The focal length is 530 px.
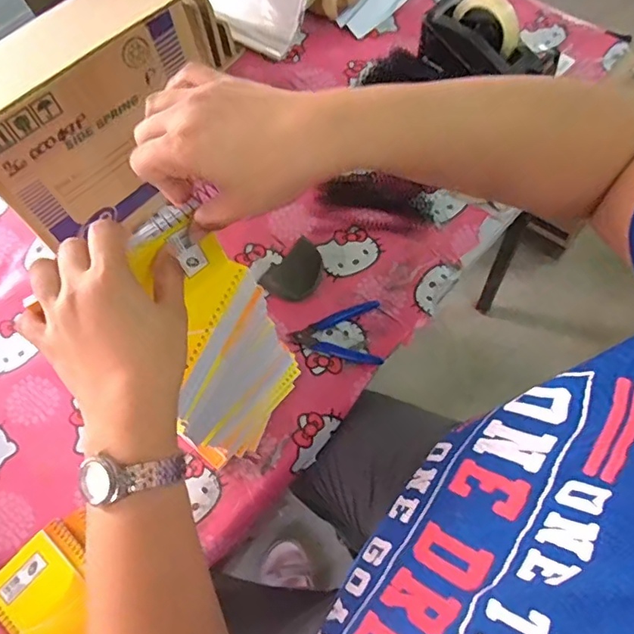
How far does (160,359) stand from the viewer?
0.318 metres

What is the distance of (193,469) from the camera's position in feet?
1.979

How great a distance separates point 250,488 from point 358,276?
30.5cm

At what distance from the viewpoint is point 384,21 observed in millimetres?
925

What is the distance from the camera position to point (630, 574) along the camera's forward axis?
20.3 cm

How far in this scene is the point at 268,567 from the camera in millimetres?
1151

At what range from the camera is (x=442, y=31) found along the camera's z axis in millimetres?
776

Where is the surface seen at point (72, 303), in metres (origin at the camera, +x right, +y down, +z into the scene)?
(-0.144, -0.007, 0.312)

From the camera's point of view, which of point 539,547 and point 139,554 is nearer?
point 539,547

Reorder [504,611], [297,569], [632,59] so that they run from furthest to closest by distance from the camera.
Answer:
1. [297,569]
2. [632,59]
3. [504,611]

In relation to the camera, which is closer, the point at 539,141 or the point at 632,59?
the point at 539,141

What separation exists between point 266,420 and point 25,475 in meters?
0.293

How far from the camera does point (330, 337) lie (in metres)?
0.671

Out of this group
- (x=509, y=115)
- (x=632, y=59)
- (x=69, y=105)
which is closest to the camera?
(x=509, y=115)

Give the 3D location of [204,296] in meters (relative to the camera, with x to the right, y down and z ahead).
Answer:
(-0.088, -0.015, 0.414)

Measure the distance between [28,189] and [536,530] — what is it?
1.986ft

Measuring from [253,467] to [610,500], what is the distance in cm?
43.2

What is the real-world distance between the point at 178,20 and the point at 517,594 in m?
0.644

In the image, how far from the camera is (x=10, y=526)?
1.943 ft

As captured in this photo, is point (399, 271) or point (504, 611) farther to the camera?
point (399, 271)

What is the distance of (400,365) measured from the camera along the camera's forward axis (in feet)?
4.543

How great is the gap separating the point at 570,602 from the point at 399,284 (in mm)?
501

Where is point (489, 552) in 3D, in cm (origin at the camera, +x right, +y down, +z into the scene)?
(8.8, 12.2, 26.4)
